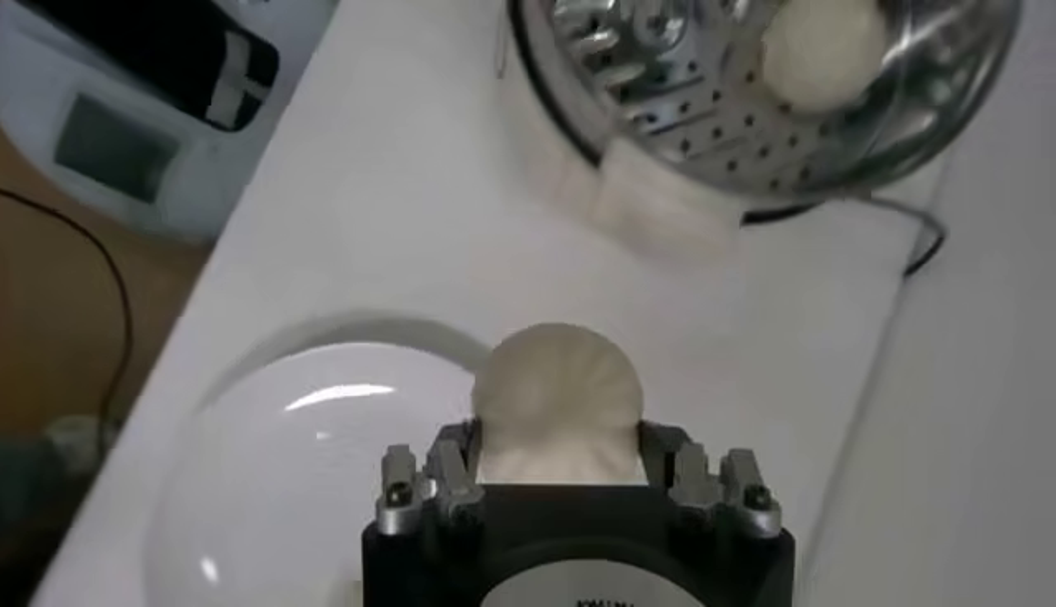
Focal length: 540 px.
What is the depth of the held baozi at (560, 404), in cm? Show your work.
Real size ≈ 7.4 cm
Edge pixels: (472, 404), (642, 404)
Size in the image = 642 - 472 = 170 px
Distance from the camera = focal length × real size / size in the image = 540 × 7.4 / 170 = 23.5 cm
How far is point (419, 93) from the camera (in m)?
0.471
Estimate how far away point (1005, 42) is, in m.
0.313
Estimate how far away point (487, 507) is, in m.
0.150
